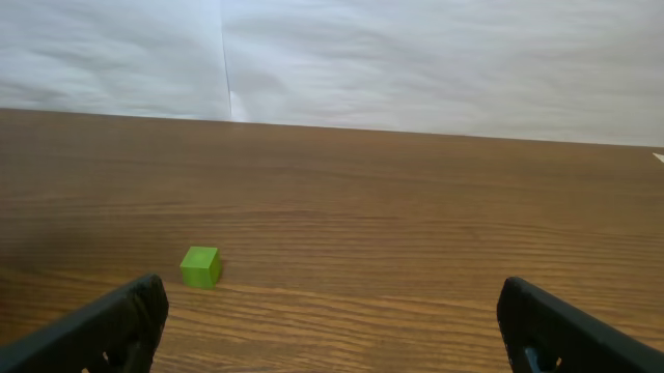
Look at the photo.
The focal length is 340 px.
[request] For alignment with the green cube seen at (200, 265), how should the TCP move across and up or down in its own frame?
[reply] 0.119m left, then 0.129m down.
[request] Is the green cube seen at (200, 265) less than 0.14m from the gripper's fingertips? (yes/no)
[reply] No.
